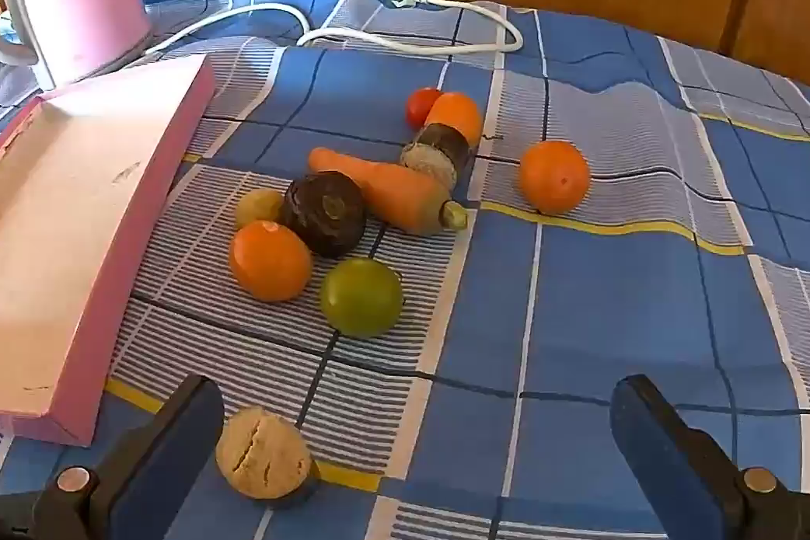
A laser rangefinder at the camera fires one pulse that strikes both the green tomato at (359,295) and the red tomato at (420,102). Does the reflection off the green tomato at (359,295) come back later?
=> No.
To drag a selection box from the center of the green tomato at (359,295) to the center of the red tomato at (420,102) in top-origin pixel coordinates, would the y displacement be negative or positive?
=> Negative.
